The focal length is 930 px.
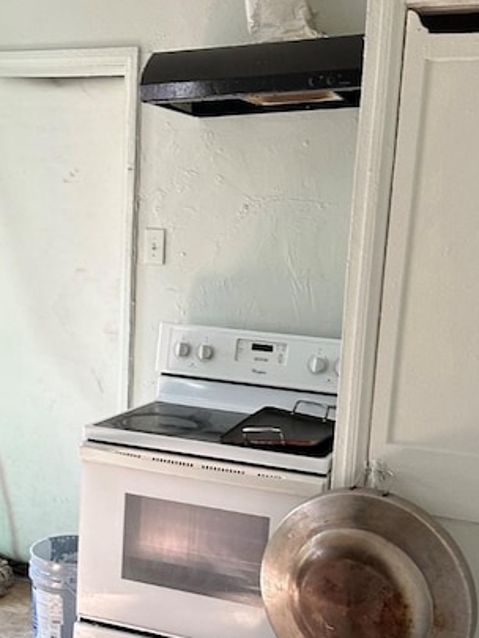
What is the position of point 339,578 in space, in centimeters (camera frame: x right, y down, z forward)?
(24, 62, 218)

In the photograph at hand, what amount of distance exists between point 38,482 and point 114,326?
0.73 m

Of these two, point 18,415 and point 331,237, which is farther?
point 18,415

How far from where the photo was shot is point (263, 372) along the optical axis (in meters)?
3.03

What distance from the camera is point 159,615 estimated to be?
8.63ft

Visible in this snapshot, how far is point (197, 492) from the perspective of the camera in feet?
8.39

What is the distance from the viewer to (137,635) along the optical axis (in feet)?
8.77

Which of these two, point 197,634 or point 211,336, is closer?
point 197,634

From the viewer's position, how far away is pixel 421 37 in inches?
88.2

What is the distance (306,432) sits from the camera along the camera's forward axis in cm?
270

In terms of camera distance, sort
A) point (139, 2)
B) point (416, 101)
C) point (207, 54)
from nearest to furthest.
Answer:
point (416, 101) < point (207, 54) < point (139, 2)

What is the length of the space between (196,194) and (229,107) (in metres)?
0.31

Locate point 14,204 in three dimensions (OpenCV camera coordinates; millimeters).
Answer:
(-866, -437, 3647)

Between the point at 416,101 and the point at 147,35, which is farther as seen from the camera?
the point at 147,35

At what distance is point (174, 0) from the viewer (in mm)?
3156

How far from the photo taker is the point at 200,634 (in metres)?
2.59

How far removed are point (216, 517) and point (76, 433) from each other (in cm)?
119

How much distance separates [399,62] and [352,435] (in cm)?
89

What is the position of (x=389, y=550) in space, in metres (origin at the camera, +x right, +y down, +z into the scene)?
(0.35, 0.54, 2.16)

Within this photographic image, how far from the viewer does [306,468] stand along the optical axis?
8.01 ft

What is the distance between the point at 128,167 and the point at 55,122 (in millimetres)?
486

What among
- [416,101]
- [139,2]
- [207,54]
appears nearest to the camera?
[416,101]

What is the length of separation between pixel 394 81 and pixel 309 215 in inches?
31.7
